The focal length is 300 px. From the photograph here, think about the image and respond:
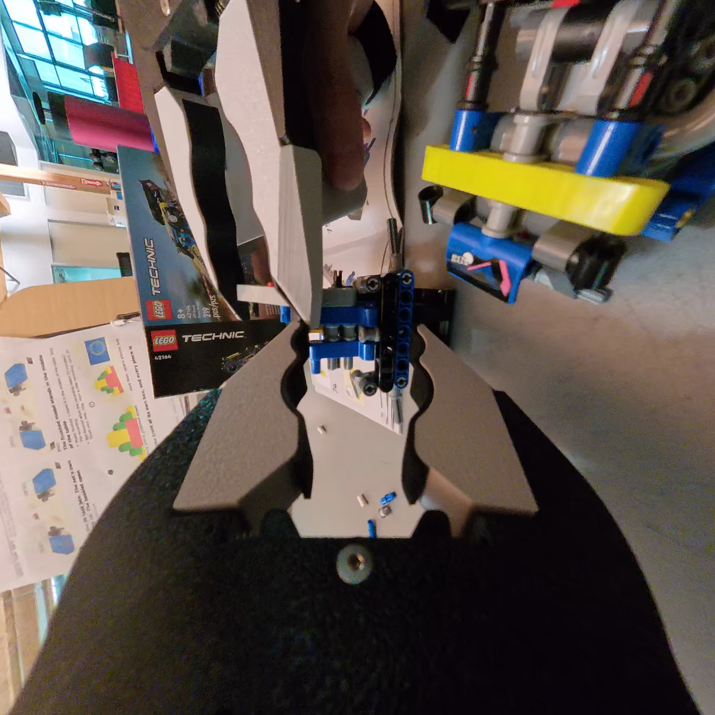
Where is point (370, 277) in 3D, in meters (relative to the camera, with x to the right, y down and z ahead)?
(0.006, -0.036, 0.136)

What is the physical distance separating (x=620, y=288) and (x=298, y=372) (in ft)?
0.372

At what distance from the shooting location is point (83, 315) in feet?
1.233

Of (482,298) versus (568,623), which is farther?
(482,298)

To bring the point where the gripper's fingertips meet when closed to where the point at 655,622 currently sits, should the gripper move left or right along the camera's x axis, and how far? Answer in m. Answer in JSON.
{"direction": "right", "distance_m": 0.047}

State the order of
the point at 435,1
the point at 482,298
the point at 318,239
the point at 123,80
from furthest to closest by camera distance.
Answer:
1. the point at 123,80
2. the point at 482,298
3. the point at 318,239
4. the point at 435,1

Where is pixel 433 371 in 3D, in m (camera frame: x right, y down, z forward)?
(0.026, 0.005, 0.101)

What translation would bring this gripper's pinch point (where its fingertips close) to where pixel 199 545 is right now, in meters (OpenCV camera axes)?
(-0.029, 0.049, -0.097)

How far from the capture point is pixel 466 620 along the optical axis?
0.044 meters

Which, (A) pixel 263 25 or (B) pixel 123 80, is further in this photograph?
(B) pixel 123 80

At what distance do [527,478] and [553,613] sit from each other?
0.090 feet

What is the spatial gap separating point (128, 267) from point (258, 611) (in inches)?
118.68

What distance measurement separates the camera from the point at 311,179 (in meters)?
0.102

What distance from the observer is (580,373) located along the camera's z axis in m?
0.115

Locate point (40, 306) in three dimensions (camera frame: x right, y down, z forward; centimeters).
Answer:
(-39.1, -6.3, 37.1)

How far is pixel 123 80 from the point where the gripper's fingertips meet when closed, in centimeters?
235.5

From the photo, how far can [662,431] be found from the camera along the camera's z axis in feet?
0.321

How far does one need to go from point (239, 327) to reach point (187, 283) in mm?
65

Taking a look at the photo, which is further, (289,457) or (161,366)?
(161,366)

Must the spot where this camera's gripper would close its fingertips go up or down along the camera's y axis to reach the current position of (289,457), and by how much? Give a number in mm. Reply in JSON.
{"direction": "down", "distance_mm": 38}

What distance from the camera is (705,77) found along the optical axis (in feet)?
0.217

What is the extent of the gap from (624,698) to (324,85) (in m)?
0.154

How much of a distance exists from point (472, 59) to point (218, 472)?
0.108 metres

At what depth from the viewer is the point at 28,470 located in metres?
0.364

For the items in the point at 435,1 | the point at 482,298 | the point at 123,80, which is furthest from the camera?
the point at 123,80

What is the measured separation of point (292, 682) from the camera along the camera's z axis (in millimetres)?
39

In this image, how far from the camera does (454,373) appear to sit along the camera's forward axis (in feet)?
0.331
